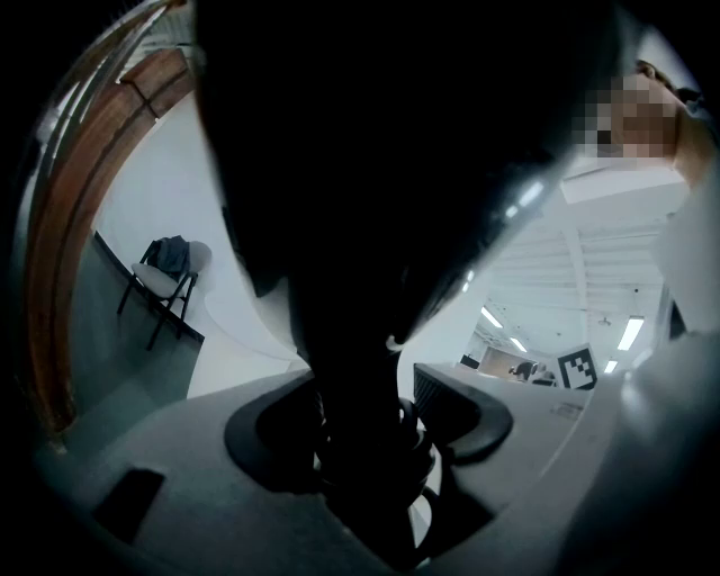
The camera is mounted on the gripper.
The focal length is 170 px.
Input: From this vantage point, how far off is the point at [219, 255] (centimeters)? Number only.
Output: 119.5
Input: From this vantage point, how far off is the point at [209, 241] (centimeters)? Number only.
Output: 115.8
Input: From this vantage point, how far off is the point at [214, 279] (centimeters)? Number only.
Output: 118.2
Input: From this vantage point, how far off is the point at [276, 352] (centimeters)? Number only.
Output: 56.3
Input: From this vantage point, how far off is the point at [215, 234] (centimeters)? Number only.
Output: 117.3
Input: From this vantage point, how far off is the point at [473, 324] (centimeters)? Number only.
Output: 214.9
